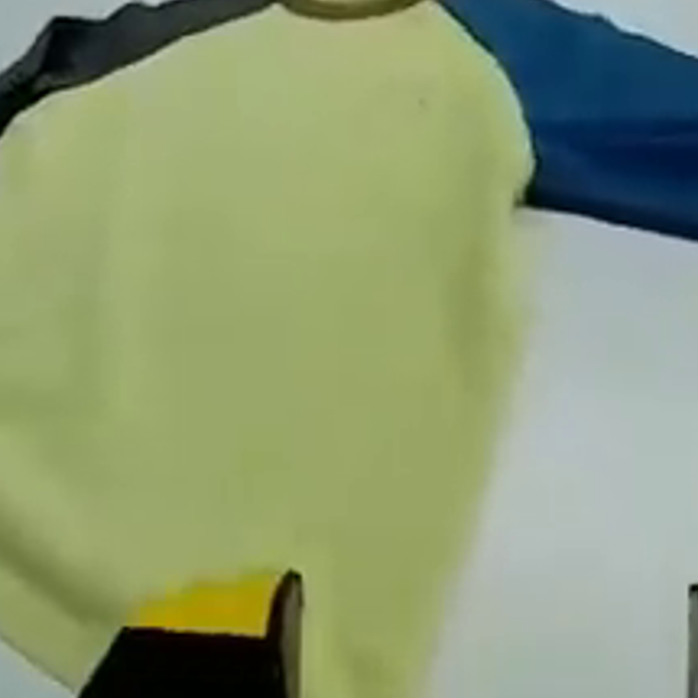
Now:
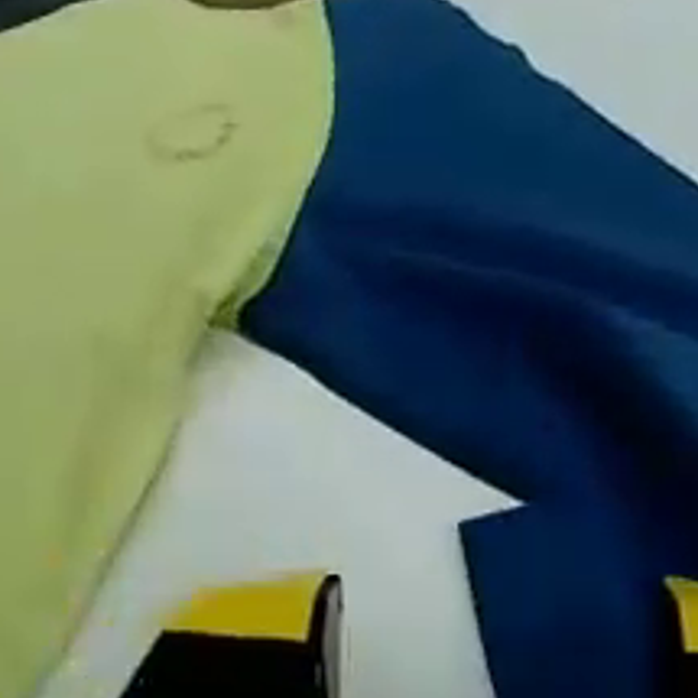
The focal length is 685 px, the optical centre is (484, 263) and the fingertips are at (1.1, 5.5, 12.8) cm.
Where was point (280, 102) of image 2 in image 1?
[456, 79]
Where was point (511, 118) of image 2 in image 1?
[634, 64]
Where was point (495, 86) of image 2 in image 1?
[605, 45]
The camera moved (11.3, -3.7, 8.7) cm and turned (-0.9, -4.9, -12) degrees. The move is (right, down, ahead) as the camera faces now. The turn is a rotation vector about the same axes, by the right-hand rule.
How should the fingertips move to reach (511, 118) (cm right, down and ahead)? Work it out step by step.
In image 1: (634, 64)
Lens distortion: small
With the camera's turn undone = (634, 64) rotated by (0.9, 4.9, 12) degrees = (738, 90)
Disparity in x = 738 - 511 = 227 px
Pixels from centre = 738 - 484 = 254 px
Depth = (focal length · move right - pixels from centre · move ahead) / disparity = (685 · 11.3 - 254 · 8.7) / 227 = (7740.5 - 2209.8) / 227 = 5530.7 / 227 = 24.4 cm
Right of the camera = (x - centre x) · depth / focal length = (511 - 484) · 24.4 / 685 = 1.0 cm
Down from the camera = (y - centre y) · depth / focal length = (118 - 263) · 24.4 / 685 = -5.2 cm
From the fingertips = (right, down, depth) - fingertips = (1.0, -5.2, 24.4) - (1.1, 5.5, 12.8) = (-0.1, -10.7, 11.6) cm
Between the fingers? no
